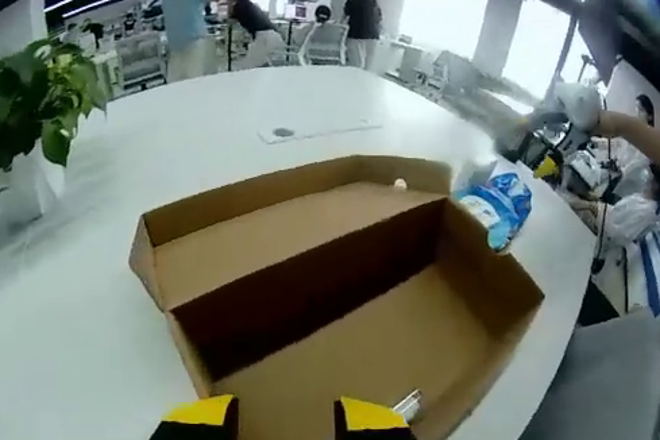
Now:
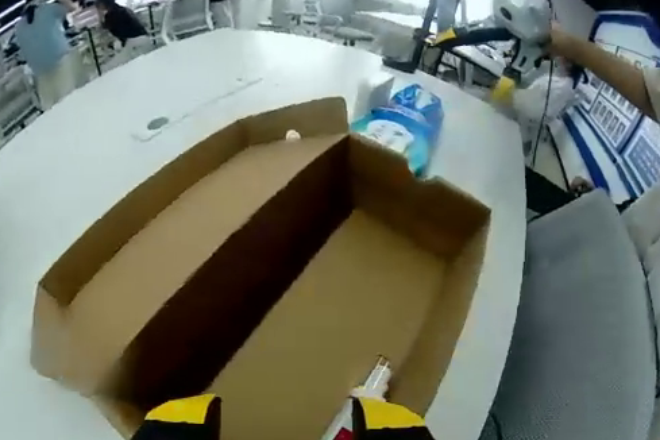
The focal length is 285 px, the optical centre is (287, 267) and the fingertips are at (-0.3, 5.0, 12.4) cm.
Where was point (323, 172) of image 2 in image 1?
[418, 221]
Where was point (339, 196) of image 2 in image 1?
[424, 247]
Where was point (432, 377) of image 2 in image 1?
[448, 422]
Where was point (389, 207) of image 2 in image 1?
[461, 269]
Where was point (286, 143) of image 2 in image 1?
[394, 189]
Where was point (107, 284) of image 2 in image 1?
[198, 244]
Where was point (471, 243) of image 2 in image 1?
[519, 322]
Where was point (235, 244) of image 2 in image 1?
[320, 254]
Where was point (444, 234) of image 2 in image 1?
[499, 306]
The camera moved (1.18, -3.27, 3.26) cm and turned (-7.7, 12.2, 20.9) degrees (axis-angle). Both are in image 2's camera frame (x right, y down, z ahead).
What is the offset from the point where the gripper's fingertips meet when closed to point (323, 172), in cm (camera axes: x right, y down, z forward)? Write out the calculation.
Match in image 1: (418, 221)
Lens distortion: too large to triangulate
Depth by eye ~ 23.6 cm
Right of the camera ~ 3.1 cm
Down from the camera ~ -8.3 cm
From the fingertips = (right, down, depth) - fingertips = (3.1, -8.3, 23.6) - (-0.3, 5.0, 12.4) = (3.4, -13.3, 11.2) cm
Between the fingers? no
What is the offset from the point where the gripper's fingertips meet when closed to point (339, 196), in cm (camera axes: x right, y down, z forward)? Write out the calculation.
Match in image 1: (424, 247)
Lens distortion: too large to triangulate
Depth by eye ~ 28.6 cm
Right of the camera ~ 5.4 cm
Down from the camera ~ -7.4 cm
From the fingertips = (right, down, depth) - fingertips = (5.4, -7.4, 28.6) - (-0.3, 5.0, 12.4) = (5.7, -12.4, 16.2) cm
Between the fingers? no
